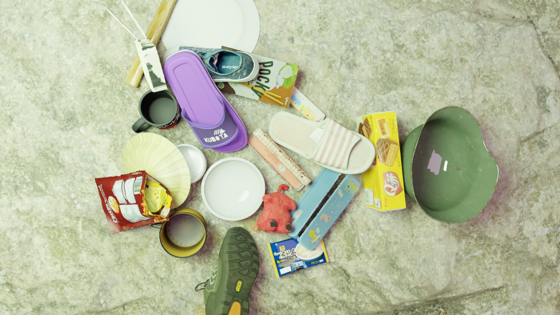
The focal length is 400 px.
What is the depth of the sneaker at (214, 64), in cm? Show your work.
Edge pixels: (164, 61), (259, 68)
Actual size across the line of sight ≈ 21.2 cm
Size in pixels = √((259 − 164)² + (68 − 61)²) = 95 px
Distance = focal length × actual size ÷ size in pixels = 400 × 21.2 ÷ 95 = 89.3 cm
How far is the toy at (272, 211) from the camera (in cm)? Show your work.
Edge pixels: (281, 184), (280, 233)
Actual size across the line of sight ≈ 11.8 cm
Size in pixels = √((281 − 280)² + (233 − 184)²) = 49 px
Distance = focal length × actual size ÷ size in pixels = 400 × 11.8 ÷ 49 = 96.3 cm
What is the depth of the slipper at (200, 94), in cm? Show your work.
Edge pixels: (170, 54), (234, 151)
Actual size across the line of sight ≈ 25.2 cm
Size in pixels = √((234 − 170)² + (151 − 54)²) = 116 px
Distance = focal length × actual size ÷ size in pixels = 400 × 25.2 ÷ 116 = 86.9 cm
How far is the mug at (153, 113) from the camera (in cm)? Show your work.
Edge pixels: (138, 111), (180, 111)
Actual size across the line of sight ≈ 9.5 cm
Size in pixels = 180 − 138 = 42 px
Distance = focal length × actual size ÷ size in pixels = 400 × 9.5 ÷ 42 = 90.5 cm
